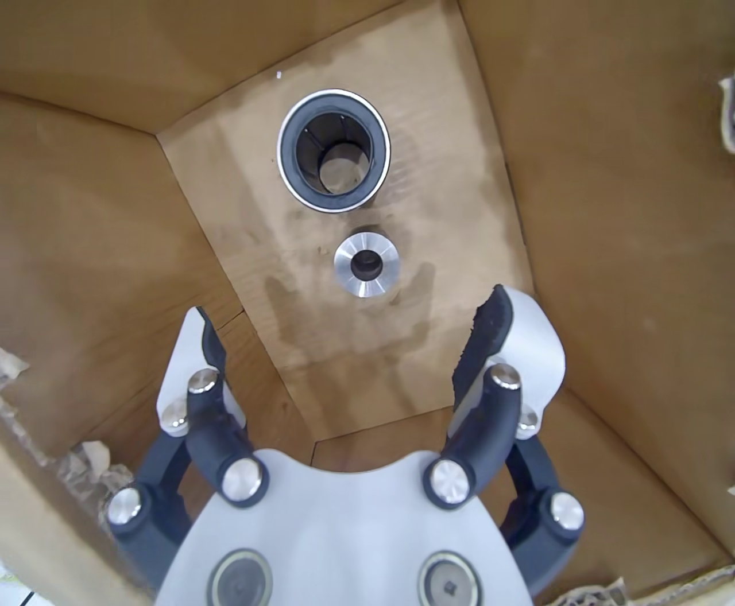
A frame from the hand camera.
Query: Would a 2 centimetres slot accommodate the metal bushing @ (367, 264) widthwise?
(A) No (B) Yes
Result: A
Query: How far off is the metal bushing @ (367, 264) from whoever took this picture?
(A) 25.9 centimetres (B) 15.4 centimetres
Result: B
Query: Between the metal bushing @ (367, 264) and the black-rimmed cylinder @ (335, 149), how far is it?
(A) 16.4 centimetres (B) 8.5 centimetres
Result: B
